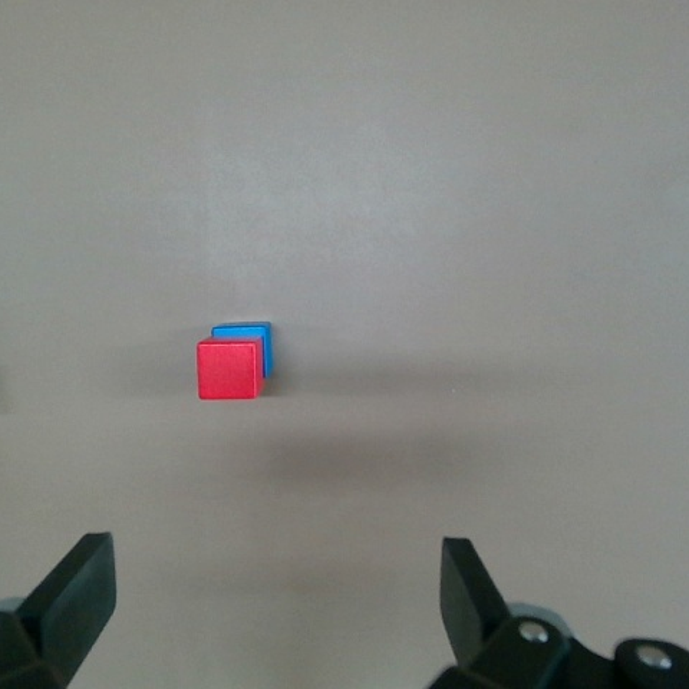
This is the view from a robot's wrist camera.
**I'd like to know the width of the red block. (in cm) Reply in plain English.**
The breadth of the red block is about 5.3cm.

**depth from camera for the red block
(in cm) Reply in plain English.**
Measured from the camera, the red block is 46.0cm away.

